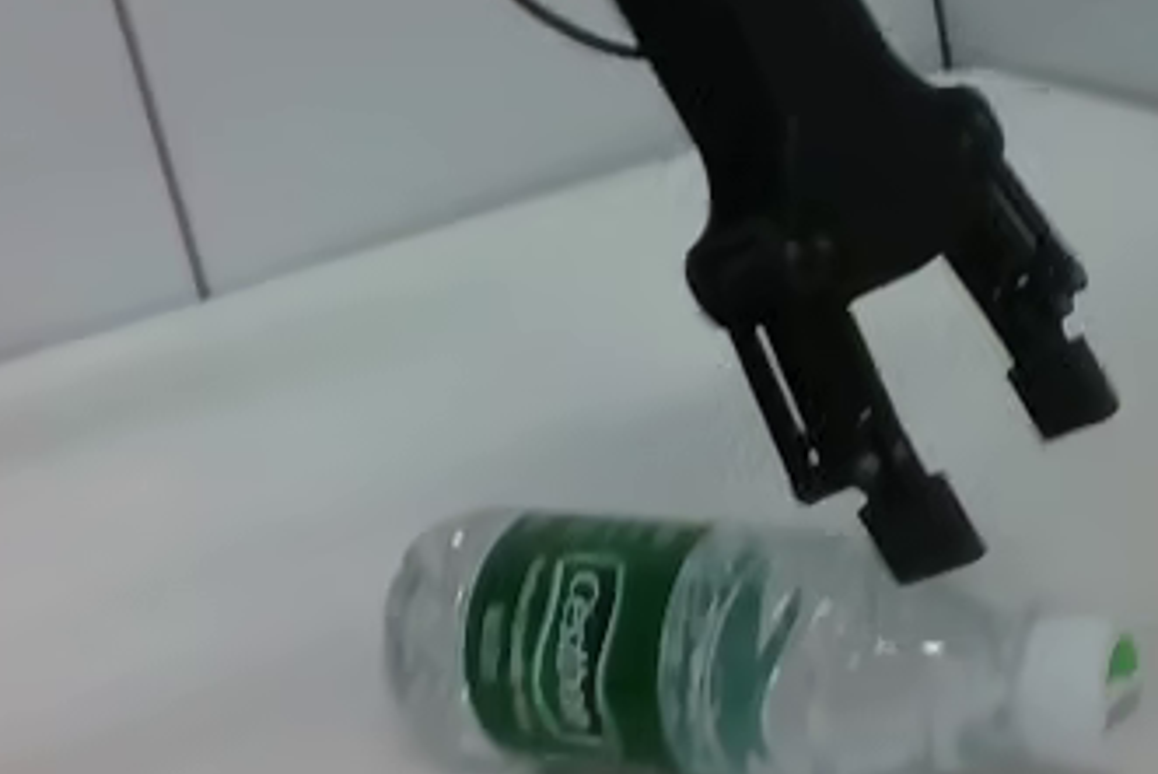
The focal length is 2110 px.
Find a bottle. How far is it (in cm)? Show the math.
Pixel: (750, 663)
Opposite edges: (385, 637), (1135, 691)
Size in the image = √((1135 - 385)² + (691 - 637)²) = 752 px
Actual size ≈ 18.1 cm
Distance = focal length · actual size / size in the image = 2110 · 18.1 / 752 = 50.8 cm
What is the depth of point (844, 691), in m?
0.464
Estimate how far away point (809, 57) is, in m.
0.405
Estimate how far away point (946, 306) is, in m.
0.773
